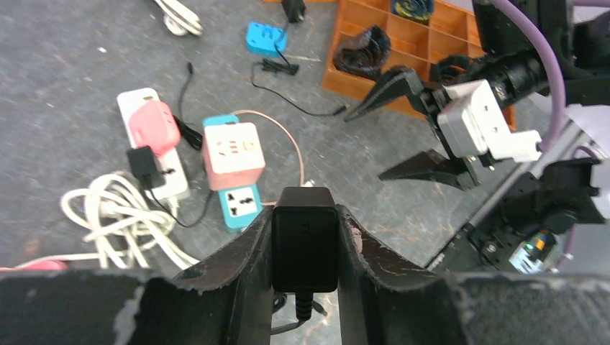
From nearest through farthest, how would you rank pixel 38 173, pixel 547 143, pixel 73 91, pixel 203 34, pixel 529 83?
pixel 547 143
pixel 529 83
pixel 38 173
pixel 73 91
pixel 203 34

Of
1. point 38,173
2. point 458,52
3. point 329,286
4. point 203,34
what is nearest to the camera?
point 329,286

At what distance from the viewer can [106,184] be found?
1.151 feet

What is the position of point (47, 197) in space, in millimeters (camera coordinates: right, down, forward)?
(-321, 29, 377)

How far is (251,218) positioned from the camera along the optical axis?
39.3 centimetres

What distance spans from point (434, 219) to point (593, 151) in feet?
1.421

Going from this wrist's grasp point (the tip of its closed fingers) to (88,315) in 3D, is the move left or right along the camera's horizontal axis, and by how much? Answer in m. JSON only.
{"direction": "left", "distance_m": 0.021}

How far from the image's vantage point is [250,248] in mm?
92

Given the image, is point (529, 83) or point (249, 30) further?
point (249, 30)

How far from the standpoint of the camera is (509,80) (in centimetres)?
29.9

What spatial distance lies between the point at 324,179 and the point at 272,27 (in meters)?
0.281

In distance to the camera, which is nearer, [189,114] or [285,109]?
[189,114]

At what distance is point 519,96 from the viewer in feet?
0.998

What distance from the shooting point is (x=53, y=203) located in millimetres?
376

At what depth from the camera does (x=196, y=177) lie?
16.86 inches

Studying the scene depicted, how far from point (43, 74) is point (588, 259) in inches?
35.63

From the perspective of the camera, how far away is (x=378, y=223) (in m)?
0.467

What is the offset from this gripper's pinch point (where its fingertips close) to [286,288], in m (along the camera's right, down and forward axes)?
(-0.007, 0.027, -0.028)

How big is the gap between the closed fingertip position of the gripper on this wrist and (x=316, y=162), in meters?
0.331

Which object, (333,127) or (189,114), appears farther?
(333,127)

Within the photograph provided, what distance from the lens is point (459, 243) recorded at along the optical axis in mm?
486

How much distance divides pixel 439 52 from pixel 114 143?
0.581 m

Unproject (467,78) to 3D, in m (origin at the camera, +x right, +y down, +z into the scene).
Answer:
(0.156, -0.094, 0.306)

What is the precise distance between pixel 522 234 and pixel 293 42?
500 millimetres

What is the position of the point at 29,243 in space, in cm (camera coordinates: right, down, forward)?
(-32.4, 8.1, 35.6)

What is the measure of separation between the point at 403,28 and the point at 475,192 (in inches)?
12.94

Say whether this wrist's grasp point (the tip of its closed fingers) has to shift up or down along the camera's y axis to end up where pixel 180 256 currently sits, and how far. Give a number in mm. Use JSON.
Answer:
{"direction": "down", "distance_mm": 80}
